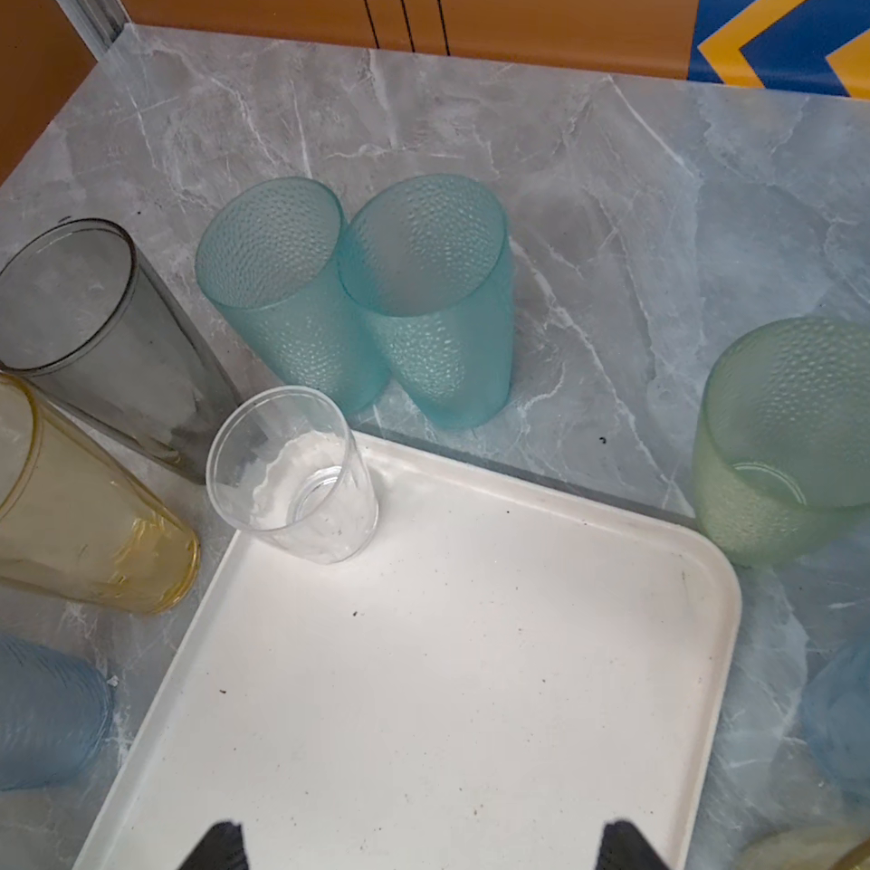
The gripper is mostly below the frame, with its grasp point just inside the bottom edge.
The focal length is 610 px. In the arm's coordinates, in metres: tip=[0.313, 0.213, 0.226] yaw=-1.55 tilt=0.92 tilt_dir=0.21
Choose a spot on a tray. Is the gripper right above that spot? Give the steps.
Tray: pixel (429, 705)
Going straight down, the gripper lands at: (533, 815)
Gap right in the image: about -0.049 m
Gap up in the image: about 0.047 m
Image right, in the arm's axes = (cos(yaw), sin(yaw)) = (cos(-1.55), sin(-1.55)) = (0.021, -1.000)
Image up, in the arm's axes = (-sin(yaw), cos(yaw)) = (1.000, 0.021)
Move = gap right * image right + gap up * image up = -0.049 * (0.021, -1.000) + 0.047 * (1.000, 0.021) = (0.046, 0.050) m
New position = tip + move = (0.313, 0.213) + (0.046, 0.050) = (0.359, 0.263) m
Length of the move = sqrt(0.046^2 + 0.050^2) = 0.068 m
Lined up (within 0.02 m)? 0.068 >= 0.02, so no
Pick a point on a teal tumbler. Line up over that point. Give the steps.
Teal tumbler: pixel (291, 222)
Going straight down, the gripper lands at: (533, 815)
Gap right in the image: about -0.097 m
Gap up in the image: about 0.262 m
Image right, in the arm's axes = (cos(yaw), sin(yaw)) = (cos(-1.55), sin(-1.55)) = (0.021, -1.000)
Image up, in the arm's axes = (-sin(yaw), cos(yaw)) = (1.000, 0.021)
Move = gap right * image right + gap up * image up = -0.097 * (0.021, -1.000) + 0.262 * (1.000, 0.021) = (0.260, 0.103) m
New position = tip + move = (0.313, 0.213) + (0.260, 0.103) = (0.573, 0.316) m
Length of the move = sqrt(0.260^2 + 0.103^2) = 0.280 m
Already lined up (within 0.02 m)? 0.280 >= 0.02, so no
